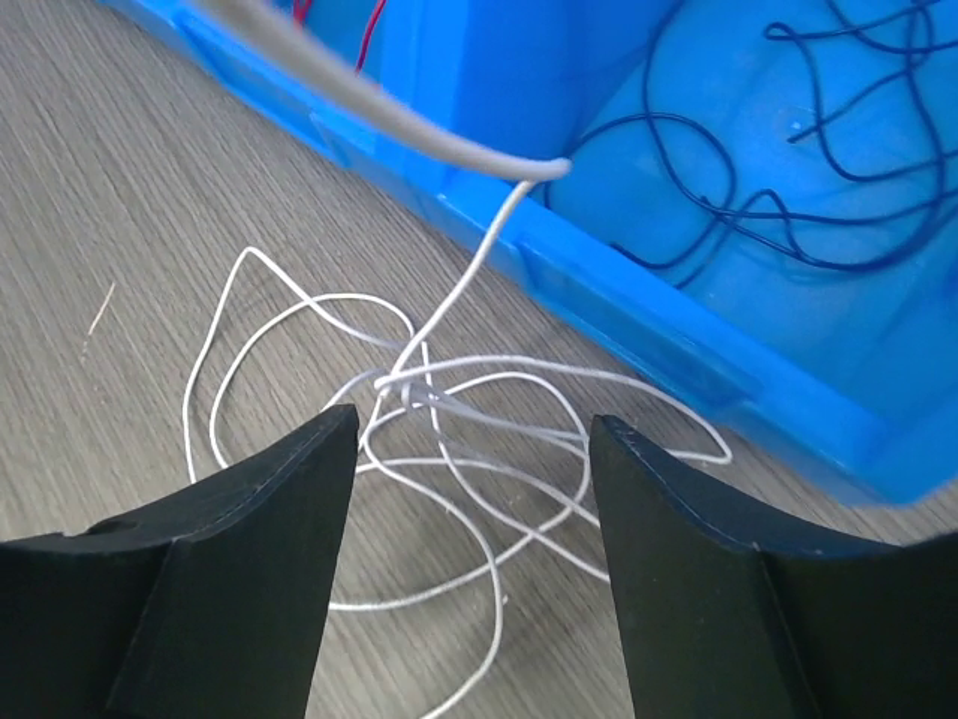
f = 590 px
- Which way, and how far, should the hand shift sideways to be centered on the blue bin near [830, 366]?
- 11.5 cm right, roughly.
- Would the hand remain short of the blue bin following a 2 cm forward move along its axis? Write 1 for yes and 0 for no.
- 1
